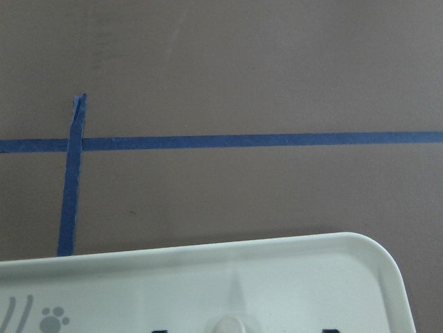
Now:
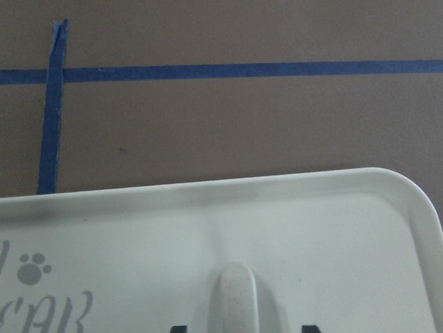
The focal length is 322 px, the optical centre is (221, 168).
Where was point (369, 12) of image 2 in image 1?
[347, 88]
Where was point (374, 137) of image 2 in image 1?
[349, 202]
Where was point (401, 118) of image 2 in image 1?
[373, 184]
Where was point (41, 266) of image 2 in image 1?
[60, 318]
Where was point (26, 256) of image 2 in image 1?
[48, 309]
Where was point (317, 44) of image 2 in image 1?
[301, 118]
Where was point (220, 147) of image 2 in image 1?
[217, 210]
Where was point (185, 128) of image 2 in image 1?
[187, 193]
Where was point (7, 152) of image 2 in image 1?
[32, 214]
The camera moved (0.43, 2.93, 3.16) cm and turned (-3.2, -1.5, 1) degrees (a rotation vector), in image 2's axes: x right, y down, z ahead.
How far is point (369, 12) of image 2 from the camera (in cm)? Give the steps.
Same point in image 1: (347, 88)
Lens distortion: small
Without the rotation = (347, 88) rotated by (3.2, 1.5, -1) degrees = (357, 65)
Disparity in y = 65 - 12 = 53 px
Pixels from centre = 65 - 168 = -103 px
Depth = (focal length * move down - pixels from centre * move ahead) / disparity = (322 * 2.93 - (-103) * 3.16) / 53 = (943.46 - (-325.48)) / 53 = 1268.94 / 53 = 23.9 cm
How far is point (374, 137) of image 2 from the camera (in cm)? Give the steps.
Same point in image 1: (349, 202)
Lens distortion: small
Without the rotation = (349, 202) rotated by (3.2, 1.5, -1) degrees = (359, 182)
Disparity in y = 182 - 137 = 45 px
Pixels from centre = 182 - 168 = 14 px
Depth = (focal length * move down - pixels from centre * move ahead) / disparity = (322 * 2.93 - 14 * 3.16) / 45 = (943.46 - 44.24) / 45 = 899.22 / 45 = 20.0 cm
